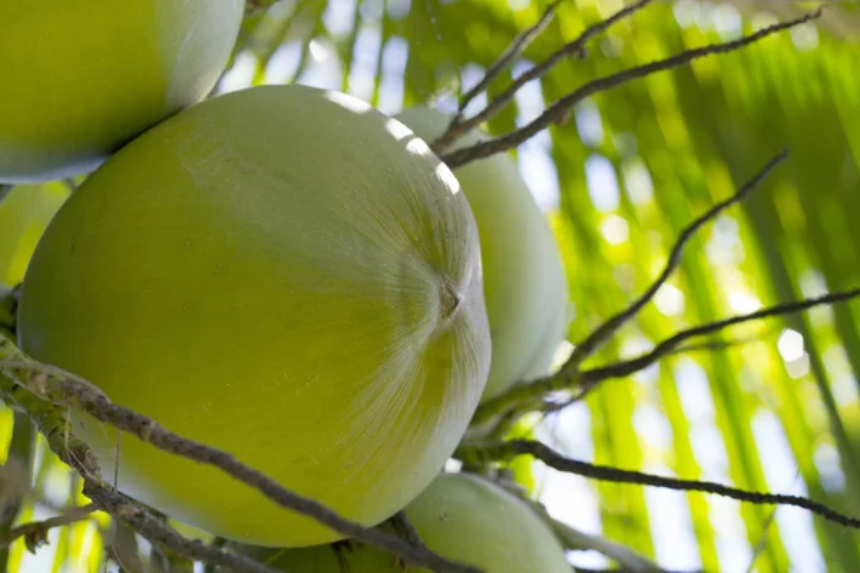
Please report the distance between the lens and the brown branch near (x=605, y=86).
Estimated at 78.7 cm.
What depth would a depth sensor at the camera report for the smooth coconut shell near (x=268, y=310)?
It's about 67.8 cm away.
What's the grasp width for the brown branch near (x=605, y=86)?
Roughly 0.6 cm.
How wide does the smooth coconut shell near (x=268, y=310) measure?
About 19.7 cm across.
